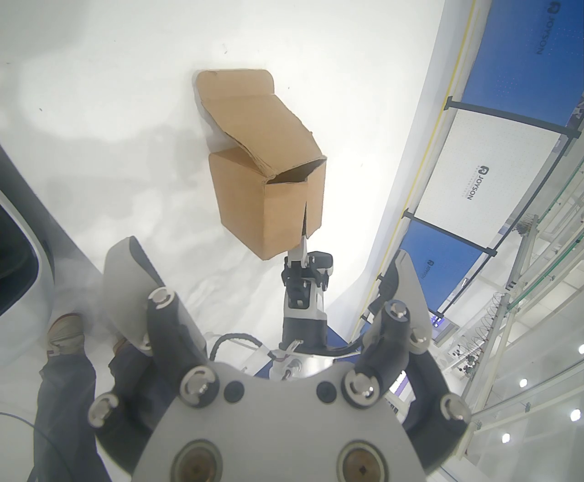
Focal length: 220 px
Distance, the spot at pixel <102, 103> to the spot at pixel <351, 191>, in centimetres? Number only. 39.7
At what distance from the camera does the spot at pixel <102, 103> appear, in centimetres? Number only. 13.7
Distance of the spot at pixel <353, 312> from the lens, in centimetres? Number only. 429.7
Check whether the distance from the camera to the spot at pixel <351, 191> exceeds 90 cm. No.
closest to cam between the spot at pixel <198, 158> and the spot at pixel <64, 162>? spot at pixel <64, 162>
What's the as-the-crow-flies distance from the spot at pixel <485, 125> to the spot at pixel <353, 312>, in centimetres? Number only. 348.1
Distance of the spot at pixel <475, 379> from the lens, in centimetres? Number only. 446.2
